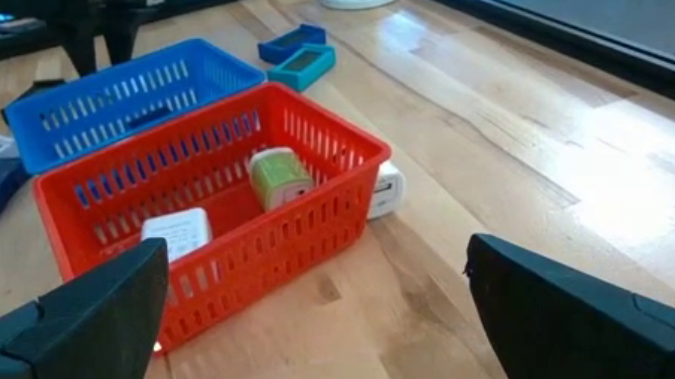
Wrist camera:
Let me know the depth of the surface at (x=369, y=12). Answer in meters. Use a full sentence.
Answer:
From the lens, the surface at (x=369, y=12) is about 0.566 m away.
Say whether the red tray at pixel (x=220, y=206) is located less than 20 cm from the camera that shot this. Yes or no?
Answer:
No
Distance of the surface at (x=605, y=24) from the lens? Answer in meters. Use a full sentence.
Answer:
The estimated depth of the surface at (x=605, y=24) from the camera is 2.538 m.
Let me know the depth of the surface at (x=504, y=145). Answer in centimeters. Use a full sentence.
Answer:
Relative to the camera, the surface at (x=504, y=145) sits at a depth of 33.6 cm.
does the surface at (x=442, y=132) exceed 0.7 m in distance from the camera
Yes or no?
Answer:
No
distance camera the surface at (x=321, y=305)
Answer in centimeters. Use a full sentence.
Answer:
Seen from the camera, the surface at (x=321, y=305) lies at a depth of 24.0 cm.
